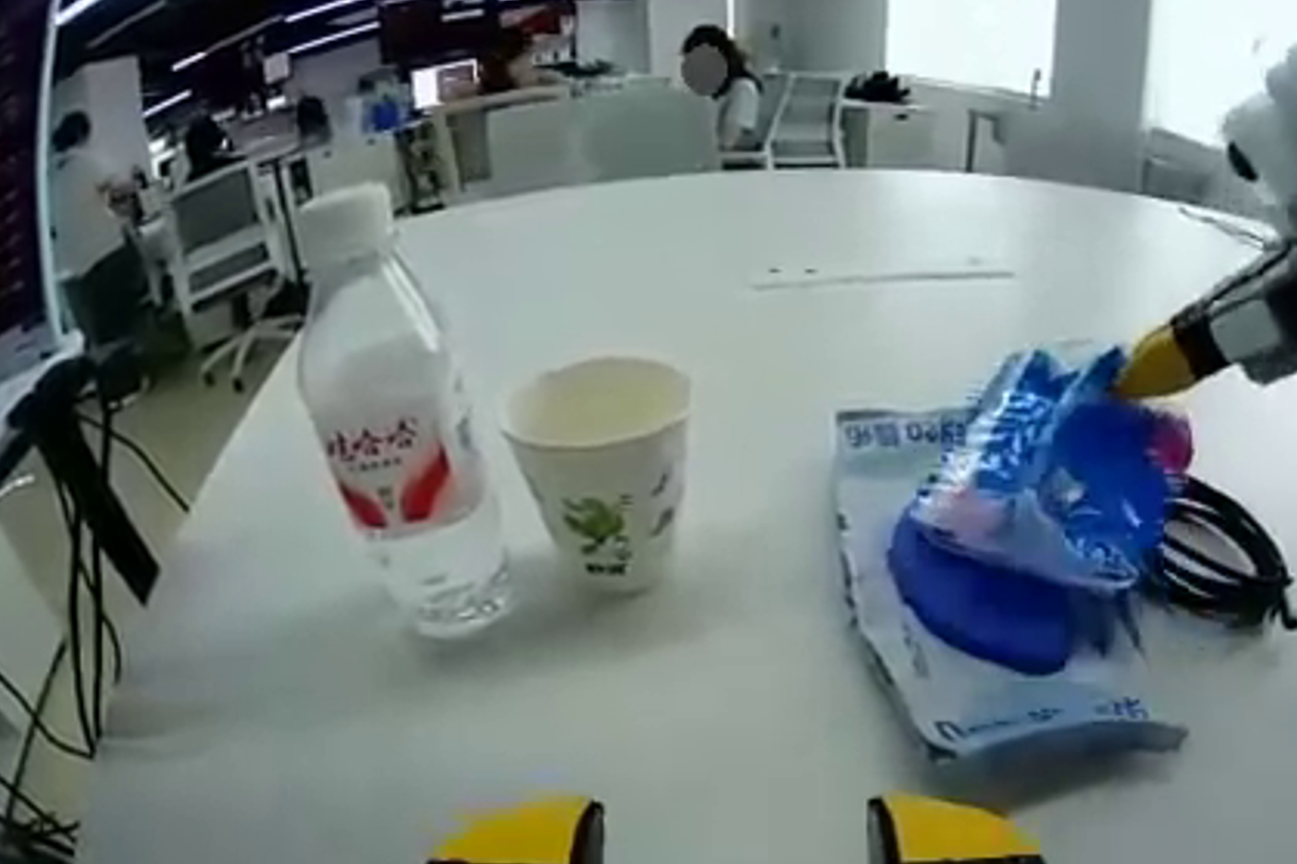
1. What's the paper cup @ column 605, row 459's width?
6 cm
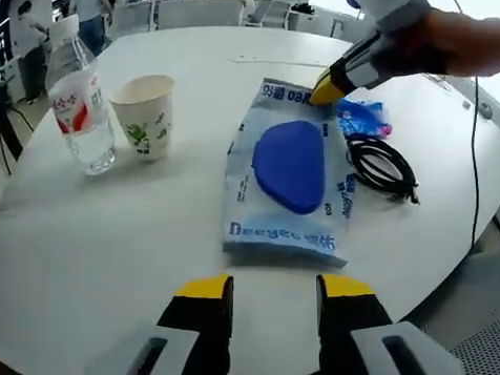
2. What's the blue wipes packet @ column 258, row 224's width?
14 cm
